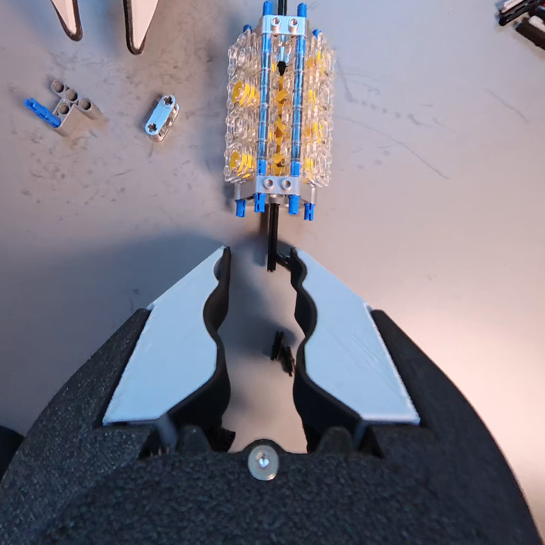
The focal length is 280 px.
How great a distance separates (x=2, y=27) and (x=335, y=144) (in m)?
0.188

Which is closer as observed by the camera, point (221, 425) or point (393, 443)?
point (393, 443)

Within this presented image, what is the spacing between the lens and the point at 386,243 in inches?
6.24

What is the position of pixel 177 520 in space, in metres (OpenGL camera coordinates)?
(-0.015, -0.039, -0.043)

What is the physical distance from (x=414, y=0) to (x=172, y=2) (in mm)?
132

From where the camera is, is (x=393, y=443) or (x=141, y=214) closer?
(x=393, y=443)

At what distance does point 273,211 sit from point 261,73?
6.2 cm

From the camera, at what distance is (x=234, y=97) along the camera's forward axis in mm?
134

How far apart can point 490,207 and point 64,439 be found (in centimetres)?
20.7

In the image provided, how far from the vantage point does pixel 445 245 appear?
0.525 ft

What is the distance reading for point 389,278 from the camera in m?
0.158

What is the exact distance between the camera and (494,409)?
0.524 ft

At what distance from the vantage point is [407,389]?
70mm

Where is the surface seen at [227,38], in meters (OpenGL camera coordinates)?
(-0.025, 0.127, -0.156)

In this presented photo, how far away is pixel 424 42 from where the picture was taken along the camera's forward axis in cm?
16.1

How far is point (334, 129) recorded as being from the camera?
0.158 meters

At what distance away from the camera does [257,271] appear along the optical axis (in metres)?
0.155

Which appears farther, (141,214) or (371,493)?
(141,214)

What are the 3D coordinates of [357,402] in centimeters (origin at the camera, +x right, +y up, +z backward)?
(2.0, -3.1, -6.6)

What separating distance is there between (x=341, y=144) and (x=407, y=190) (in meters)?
0.044
